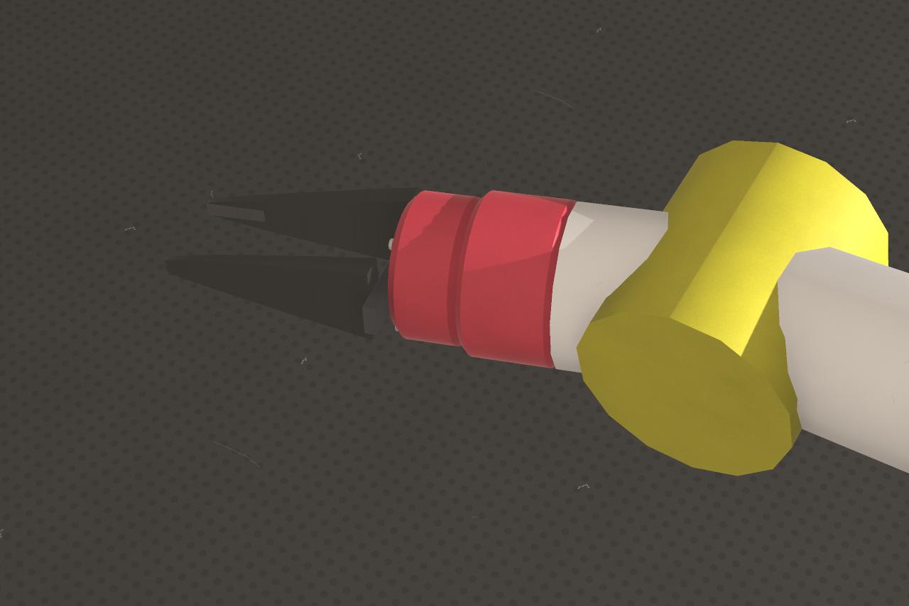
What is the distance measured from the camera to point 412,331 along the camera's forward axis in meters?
0.71

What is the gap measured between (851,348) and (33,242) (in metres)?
0.62

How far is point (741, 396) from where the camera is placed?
0.64m

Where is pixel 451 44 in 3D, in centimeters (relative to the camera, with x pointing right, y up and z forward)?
(-0.2, 18.3, 117.9)

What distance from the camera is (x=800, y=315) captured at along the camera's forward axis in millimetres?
634

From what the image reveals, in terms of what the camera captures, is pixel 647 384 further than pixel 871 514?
No

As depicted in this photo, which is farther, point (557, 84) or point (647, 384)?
point (557, 84)

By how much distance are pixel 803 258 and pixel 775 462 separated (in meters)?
0.08

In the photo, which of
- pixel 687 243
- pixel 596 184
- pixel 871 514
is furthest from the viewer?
pixel 596 184

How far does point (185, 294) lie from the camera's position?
41.27 inches

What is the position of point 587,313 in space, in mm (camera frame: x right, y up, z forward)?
(54, -4, 672)

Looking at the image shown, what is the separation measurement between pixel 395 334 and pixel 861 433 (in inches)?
17.60

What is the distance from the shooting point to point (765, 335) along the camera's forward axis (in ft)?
2.08

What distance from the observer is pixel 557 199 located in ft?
2.30

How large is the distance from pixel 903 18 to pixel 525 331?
0.62m

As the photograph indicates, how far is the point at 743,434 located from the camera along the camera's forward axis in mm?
661

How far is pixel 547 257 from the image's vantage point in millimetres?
675

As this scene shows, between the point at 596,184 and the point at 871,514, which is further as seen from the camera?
the point at 596,184

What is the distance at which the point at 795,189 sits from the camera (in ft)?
2.19

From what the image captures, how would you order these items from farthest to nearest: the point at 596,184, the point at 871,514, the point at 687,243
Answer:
1. the point at 596,184
2. the point at 871,514
3. the point at 687,243

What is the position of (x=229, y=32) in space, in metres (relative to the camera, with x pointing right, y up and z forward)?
(-0.161, 0.193, 1.188)

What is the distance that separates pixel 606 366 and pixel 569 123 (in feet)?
1.57

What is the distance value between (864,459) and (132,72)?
0.56 metres
